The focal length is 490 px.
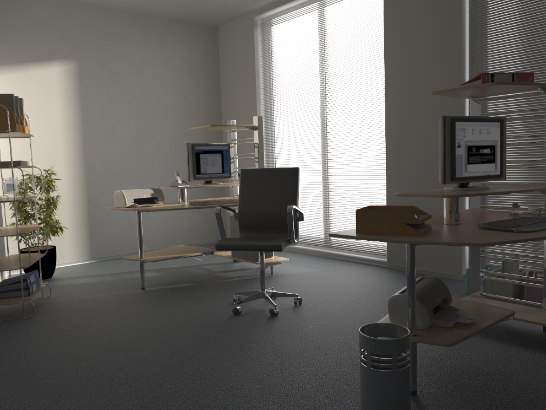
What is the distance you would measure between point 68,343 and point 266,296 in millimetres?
1365

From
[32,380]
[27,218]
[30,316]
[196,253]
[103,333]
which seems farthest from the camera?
[27,218]

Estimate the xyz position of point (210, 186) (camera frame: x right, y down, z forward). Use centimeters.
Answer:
(-60, -18, 471)

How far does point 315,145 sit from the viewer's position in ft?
18.5

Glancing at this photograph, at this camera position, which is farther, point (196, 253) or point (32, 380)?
point (196, 253)

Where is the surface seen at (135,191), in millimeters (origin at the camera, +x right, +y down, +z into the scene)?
(-1256, -123, 4458)

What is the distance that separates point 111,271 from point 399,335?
3.84m

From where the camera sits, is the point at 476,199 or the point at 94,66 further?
the point at 94,66

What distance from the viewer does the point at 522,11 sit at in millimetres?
3797

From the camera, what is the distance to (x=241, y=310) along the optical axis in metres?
3.54

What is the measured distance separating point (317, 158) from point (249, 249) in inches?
104

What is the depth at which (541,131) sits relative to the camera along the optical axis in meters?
3.76

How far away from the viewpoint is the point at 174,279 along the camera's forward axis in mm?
4707

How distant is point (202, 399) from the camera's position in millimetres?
2270

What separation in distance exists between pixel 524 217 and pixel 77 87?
4.90 metres

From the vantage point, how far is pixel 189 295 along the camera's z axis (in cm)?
412

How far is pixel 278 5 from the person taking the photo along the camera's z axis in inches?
229

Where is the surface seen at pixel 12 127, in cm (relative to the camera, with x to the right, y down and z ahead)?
(-196, -59, 369)

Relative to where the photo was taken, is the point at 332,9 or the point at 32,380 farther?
the point at 332,9

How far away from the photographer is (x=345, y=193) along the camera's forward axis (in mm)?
5484

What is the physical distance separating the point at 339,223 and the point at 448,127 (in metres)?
2.85

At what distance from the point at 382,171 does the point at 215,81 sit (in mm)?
3008

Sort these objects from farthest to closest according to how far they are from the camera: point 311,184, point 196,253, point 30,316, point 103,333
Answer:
point 311,184 → point 196,253 → point 30,316 → point 103,333
